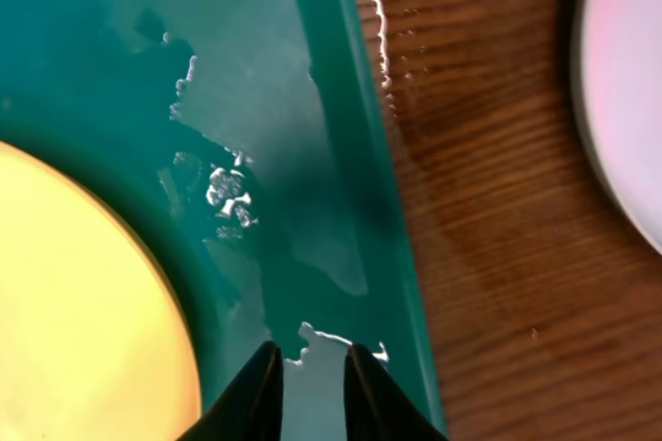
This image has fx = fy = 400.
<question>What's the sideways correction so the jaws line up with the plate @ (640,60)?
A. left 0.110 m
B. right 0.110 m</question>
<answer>B. right 0.110 m</answer>
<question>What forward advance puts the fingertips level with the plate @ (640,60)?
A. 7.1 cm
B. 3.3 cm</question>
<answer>A. 7.1 cm</answer>
